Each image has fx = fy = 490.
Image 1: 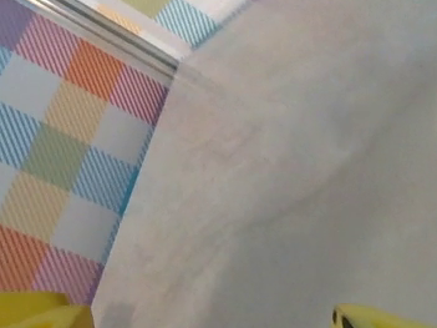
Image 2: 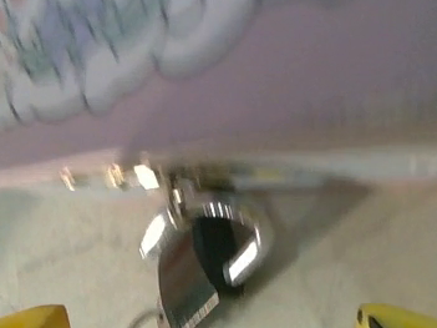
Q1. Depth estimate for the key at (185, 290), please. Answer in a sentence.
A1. The z-distance from the camera to the key at (185, 290) is 137 mm.

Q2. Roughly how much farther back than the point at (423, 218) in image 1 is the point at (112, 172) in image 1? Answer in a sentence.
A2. The distance from the camera to the point at (112, 172) in image 1 minus the distance to the point at (423, 218) in image 1 comes out to 540 mm.

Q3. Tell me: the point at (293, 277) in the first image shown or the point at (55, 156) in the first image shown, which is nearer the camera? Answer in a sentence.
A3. Between the point at (55, 156) in the first image shown and the point at (293, 277) in the first image shown, the nearer to the camera turns out to be the point at (293, 277) in the first image shown.

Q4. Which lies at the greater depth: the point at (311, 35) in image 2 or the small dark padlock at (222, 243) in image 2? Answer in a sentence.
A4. Between the point at (311, 35) in image 2 and the small dark padlock at (222, 243) in image 2, the more distant from the lens is the small dark padlock at (222, 243) in image 2.

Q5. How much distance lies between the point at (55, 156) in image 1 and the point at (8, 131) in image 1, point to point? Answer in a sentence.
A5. The actual distance between the point at (55, 156) in image 1 and the point at (8, 131) in image 1 is close to 81 mm.

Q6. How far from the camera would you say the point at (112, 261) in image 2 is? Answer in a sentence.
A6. From where the picture was taken, the point at (112, 261) in image 2 is about 182 mm away.

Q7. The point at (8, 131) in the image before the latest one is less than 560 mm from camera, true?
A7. no

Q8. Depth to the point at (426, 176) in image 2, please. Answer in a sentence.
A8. Seen from the camera, the point at (426, 176) in image 2 lies at a depth of 112 mm.

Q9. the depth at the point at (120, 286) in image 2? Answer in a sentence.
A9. Measured from the camera, the point at (120, 286) in image 2 is 178 mm away.

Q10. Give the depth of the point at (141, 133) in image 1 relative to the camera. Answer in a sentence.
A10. The point at (141, 133) in image 1 has a depth from the camera of 865 mm.

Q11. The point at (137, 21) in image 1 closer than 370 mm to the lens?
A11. no

